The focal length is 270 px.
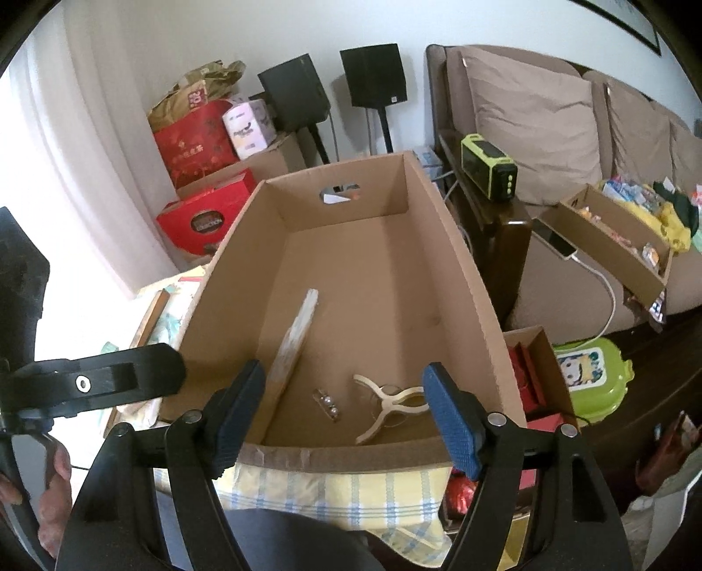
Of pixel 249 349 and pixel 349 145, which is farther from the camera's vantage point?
pixel 349 145

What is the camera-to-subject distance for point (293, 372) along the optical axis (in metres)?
0.276

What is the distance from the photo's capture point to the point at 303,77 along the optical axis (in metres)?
0.570

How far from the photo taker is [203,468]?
0.178 feet

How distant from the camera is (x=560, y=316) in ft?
1.450

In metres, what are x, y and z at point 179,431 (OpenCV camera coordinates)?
(-0.051, 0.043, 0.064)

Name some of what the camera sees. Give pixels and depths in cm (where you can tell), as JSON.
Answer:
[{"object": "cream hair clip", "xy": [390, 403], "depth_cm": 22.1}, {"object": "sofa", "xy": [535, 118], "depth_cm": 52.8}, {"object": "pale folded fan", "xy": [294, 333], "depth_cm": 29.7}, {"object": "open cardboard box", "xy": [438, 272]}]

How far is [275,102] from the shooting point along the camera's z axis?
2.061 feet

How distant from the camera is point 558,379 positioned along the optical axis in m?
0.369

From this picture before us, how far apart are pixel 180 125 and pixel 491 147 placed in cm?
79.7

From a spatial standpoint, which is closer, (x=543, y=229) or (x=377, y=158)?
(x=377, y=158)

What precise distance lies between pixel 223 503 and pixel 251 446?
0.505 feet

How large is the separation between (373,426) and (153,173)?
0.862m

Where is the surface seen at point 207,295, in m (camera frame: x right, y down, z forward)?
(-0.131, 0.004, 0.235)

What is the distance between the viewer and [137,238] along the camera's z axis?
0.535 meters

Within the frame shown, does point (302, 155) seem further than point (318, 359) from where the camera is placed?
Yes

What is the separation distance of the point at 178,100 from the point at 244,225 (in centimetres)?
60.7

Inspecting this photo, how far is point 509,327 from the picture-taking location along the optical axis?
1.647ft
